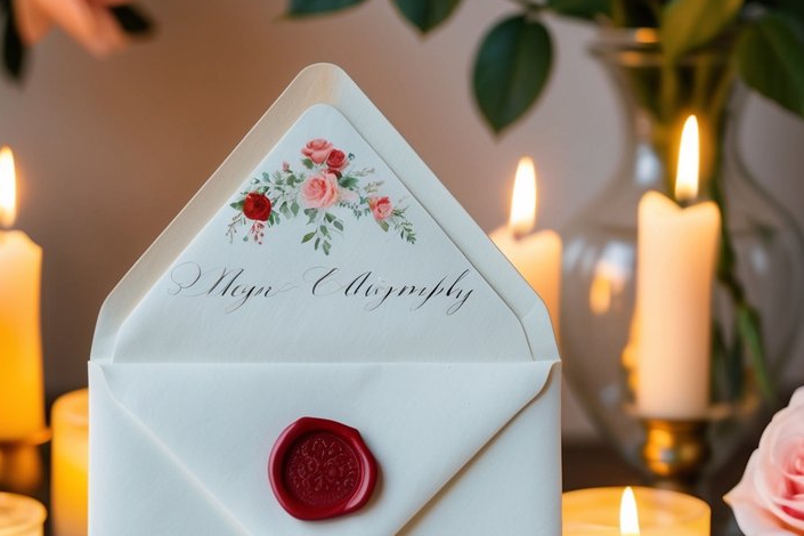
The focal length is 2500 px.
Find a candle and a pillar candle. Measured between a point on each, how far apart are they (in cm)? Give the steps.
Candle: at (675, 292), depth ≈ 82.9 cm
Pillar candle: at (7, 318), depth ≈ 82.6 cm
Offset across the image ≈ 22.1 cm
Depth offset = 82.9 − 82.6 = 0.3 cm
Distance = √(offset across the image² + depth offset²) = √(22.1² + 0.3²) = 22.1 cm
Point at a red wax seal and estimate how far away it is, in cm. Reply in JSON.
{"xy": [321, 470], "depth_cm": 68.8}
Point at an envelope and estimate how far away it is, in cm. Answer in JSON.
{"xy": [326, 476], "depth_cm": 68.7}
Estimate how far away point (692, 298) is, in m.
0.83
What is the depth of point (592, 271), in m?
0.89
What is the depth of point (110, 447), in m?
0.69
